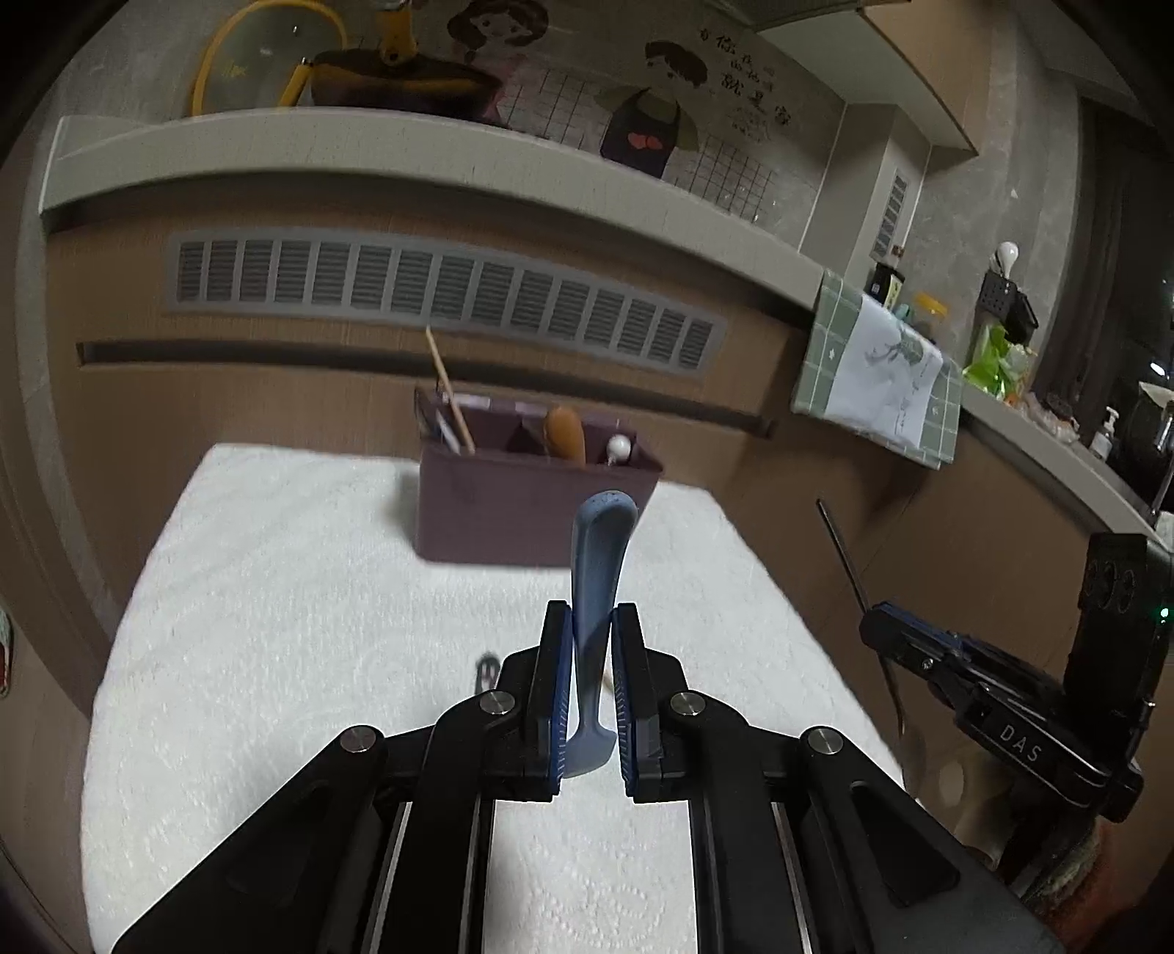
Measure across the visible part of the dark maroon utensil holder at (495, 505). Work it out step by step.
True size ≈ 17.8 cm
Edge pixels: (420, 478), (652, 493)
Apparent size = √((652 - 420)² + (493 - 478)²) = 232 px
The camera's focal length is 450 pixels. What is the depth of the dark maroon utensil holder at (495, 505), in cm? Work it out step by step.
Distance from the camera = focal length · true size / apparent size = 450 · 17.8 / 232 = 34.5 cm
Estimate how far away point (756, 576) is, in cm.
45.8
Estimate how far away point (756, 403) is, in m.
0.55
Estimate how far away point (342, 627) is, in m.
0.26
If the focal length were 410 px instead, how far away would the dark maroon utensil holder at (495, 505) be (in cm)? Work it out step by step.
Distance from the camera = focal length · true size / apparent size = 410 · 17.8 / 232 = 31.5 cm
